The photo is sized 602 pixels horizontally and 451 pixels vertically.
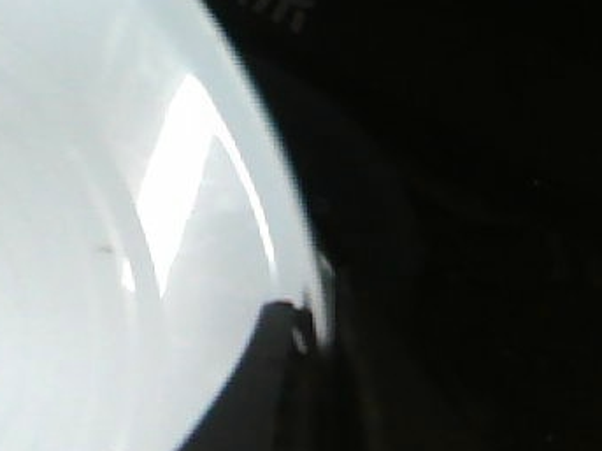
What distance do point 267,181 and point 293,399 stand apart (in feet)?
0.14

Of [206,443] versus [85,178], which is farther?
[85,178]

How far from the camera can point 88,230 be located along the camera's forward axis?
0.13 meters

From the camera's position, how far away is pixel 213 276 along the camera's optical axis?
0.13 m

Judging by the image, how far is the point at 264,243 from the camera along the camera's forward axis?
125mm

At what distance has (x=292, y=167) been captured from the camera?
197mm

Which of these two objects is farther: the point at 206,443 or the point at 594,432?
the point at 594,432

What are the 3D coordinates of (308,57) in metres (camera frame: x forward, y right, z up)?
(0.198, 0.002, 0.039)

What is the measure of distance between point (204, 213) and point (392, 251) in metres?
0.07

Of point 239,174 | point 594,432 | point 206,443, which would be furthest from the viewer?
point 594,432

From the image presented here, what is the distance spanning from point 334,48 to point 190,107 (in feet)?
0.26

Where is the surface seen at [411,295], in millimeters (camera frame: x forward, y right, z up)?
(192, 24, -15)

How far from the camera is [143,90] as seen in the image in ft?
0.41

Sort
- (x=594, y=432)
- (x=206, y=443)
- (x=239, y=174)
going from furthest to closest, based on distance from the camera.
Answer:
(x=594, y=432)
(x=239, y=174)
(x=206, y=443)

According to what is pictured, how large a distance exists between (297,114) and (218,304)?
0.08 m

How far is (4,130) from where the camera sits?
0.13m

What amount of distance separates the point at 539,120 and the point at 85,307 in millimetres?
108

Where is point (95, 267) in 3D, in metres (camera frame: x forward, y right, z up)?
(0.130, -0.030, -0.006)

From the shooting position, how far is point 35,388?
5.31 inches

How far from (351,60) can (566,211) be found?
0.190ft

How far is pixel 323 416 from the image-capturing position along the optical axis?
0.10 metres

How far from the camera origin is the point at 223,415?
0.09 m

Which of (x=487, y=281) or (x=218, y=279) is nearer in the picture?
(x=218, y=279)
